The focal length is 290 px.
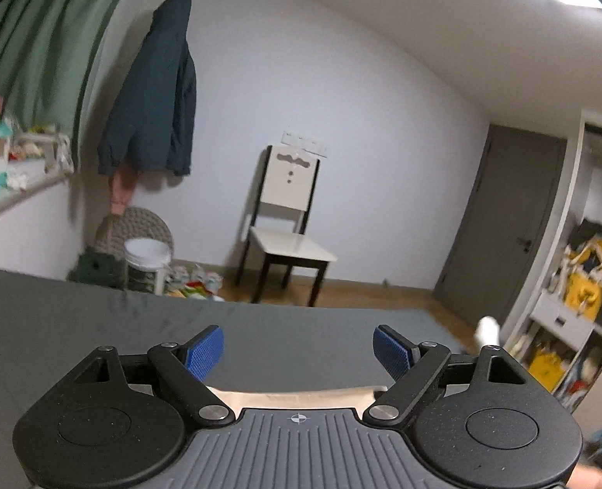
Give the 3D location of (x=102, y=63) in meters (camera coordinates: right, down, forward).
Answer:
(-0.879, -0.834, 0.894)

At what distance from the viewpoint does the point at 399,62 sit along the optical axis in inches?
70.19

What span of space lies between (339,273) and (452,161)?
4.797ft

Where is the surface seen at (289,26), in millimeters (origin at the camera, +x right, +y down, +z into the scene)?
(-66, -1357, 1443)

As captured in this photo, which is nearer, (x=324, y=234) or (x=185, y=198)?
(x=185, y=198)

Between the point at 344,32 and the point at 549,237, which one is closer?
the point at 344,32

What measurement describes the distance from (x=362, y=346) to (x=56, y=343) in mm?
676

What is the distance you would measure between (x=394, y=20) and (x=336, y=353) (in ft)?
6.346

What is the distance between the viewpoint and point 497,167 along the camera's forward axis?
2312 mm

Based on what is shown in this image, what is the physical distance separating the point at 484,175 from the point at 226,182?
2.402m

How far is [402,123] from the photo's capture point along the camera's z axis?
1989 mm

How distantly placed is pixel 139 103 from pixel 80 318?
2.922 ft

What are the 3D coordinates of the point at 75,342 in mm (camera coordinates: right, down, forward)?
(-394, 165, 376)

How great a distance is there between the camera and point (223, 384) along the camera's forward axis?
44.4 centimetres

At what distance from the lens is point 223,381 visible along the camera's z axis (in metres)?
0.449

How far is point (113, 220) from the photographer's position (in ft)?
4.713

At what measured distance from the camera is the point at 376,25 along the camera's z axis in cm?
153.4

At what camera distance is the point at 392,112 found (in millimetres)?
1926

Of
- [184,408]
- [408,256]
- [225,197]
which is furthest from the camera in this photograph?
[408,256]

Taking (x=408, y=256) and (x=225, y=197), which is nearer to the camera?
(x=225, y=197)

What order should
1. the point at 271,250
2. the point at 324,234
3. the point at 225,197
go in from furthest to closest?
1. the point at 324,234
2. the point at 225,197
3. the point at 271,250

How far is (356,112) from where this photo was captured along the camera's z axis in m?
1.828

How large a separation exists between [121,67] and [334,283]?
207.4 centimetres
